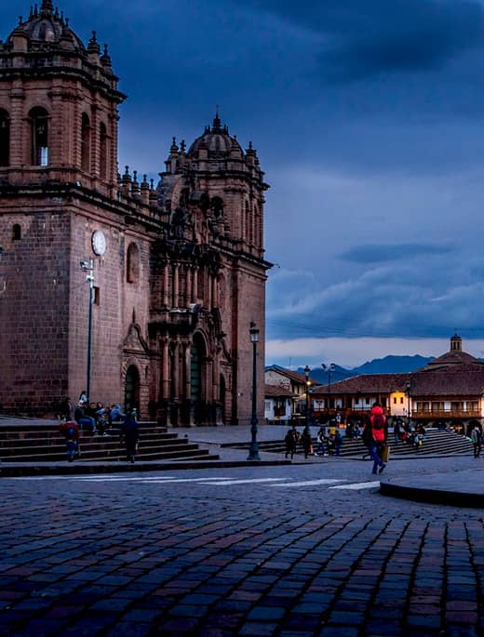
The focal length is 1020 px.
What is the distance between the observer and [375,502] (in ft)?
42.4

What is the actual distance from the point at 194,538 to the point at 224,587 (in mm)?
2269

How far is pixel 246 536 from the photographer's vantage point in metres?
8.66

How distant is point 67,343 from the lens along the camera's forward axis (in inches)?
1550

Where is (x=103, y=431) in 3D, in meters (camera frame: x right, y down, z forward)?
(-3.91, 3.21, 28.70)

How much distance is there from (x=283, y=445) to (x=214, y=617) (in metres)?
35.5

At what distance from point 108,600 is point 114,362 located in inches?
1501

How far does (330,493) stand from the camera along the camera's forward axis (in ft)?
47.0

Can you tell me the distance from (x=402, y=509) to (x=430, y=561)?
460 cm

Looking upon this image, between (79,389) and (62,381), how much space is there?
1.07m

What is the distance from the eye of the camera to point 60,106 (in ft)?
133

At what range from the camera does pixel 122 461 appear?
79.7 feet

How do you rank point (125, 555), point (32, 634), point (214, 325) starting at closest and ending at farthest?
point (32, 634)
point (125, 555)
point (214, 325)

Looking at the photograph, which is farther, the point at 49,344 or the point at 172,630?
the point at 49,344

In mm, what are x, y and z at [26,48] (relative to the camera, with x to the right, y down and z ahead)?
(-8716, -10919, 41062)

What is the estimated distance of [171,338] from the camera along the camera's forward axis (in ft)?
162

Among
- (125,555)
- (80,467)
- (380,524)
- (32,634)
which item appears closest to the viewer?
(32,634)

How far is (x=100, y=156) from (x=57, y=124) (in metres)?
3.19

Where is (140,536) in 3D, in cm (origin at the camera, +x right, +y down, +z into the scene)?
(-86, 184, 855)

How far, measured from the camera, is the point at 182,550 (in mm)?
7738

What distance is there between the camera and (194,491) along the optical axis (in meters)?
13.9

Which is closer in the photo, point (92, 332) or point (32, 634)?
point (32, 634)

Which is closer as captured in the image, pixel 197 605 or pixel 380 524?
pixel 197 605
